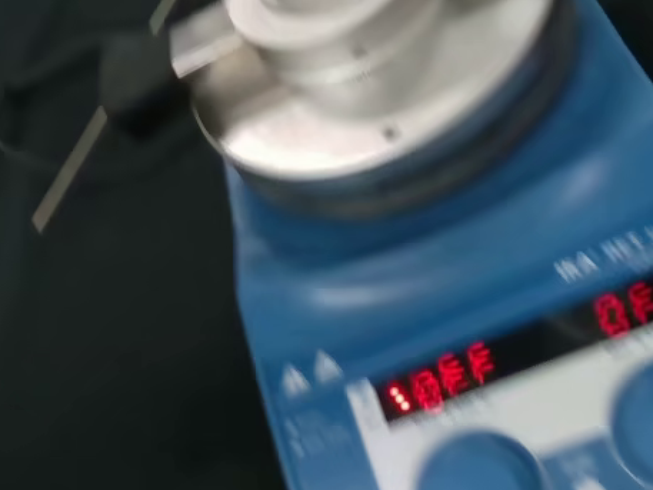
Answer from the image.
Next: the heater at x=496, y=305 or pixel x=85, y=429, which is closer to the camera?

The heater at x=496, y=305

Next: pixel x=350, y=19 or pixel x=183, y=202, which is closer to the camera?

Pixel x=350, y=19

Next: pixel x=43, y=113 or pixel x=85, y=413, which is closer to the camera?

Pixel x=85, y=413

Next: pixel x=495, y=286 or pixel x=253, y=429, which is closer to the camera?

Pixel x=495, y=286

